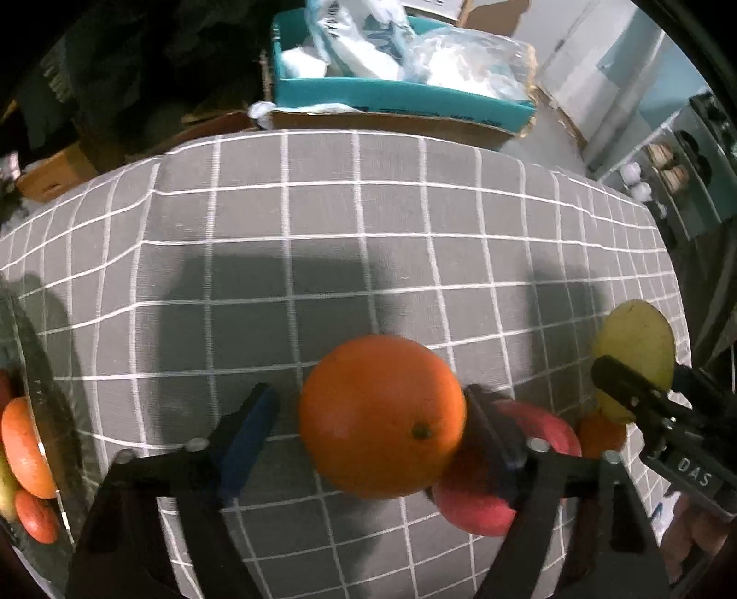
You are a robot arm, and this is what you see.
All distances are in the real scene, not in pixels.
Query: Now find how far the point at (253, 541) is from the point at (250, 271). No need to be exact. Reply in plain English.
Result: Straight line: 5in.
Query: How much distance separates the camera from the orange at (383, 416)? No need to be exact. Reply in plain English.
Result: Its depth is about 3in.
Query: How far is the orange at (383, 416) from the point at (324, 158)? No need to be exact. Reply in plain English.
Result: It's about 5in.
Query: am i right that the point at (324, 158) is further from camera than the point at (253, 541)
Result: Yes
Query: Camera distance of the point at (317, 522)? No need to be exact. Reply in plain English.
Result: Depth: 4in.
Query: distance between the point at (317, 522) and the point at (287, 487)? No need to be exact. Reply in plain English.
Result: 1in or so.
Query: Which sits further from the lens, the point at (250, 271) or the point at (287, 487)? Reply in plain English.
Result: The more distant is the point at (250, 271).
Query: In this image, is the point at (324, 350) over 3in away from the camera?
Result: Yes
